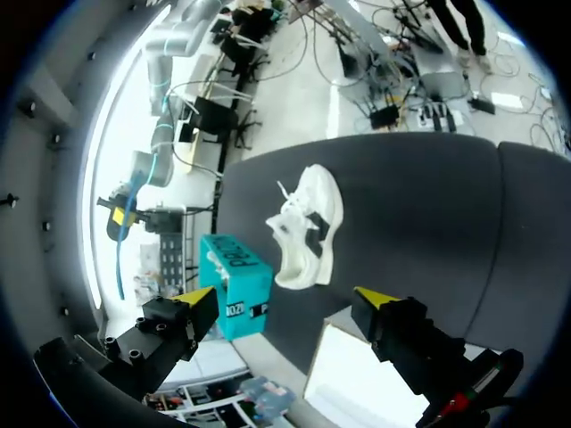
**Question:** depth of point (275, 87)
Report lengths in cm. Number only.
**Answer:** 212.9

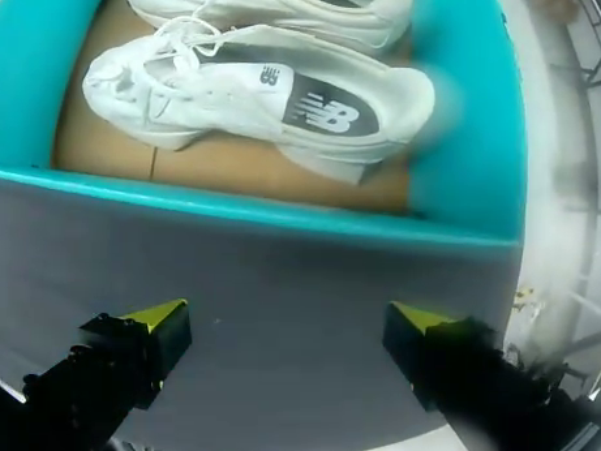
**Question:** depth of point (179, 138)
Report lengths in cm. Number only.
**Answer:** 21.3

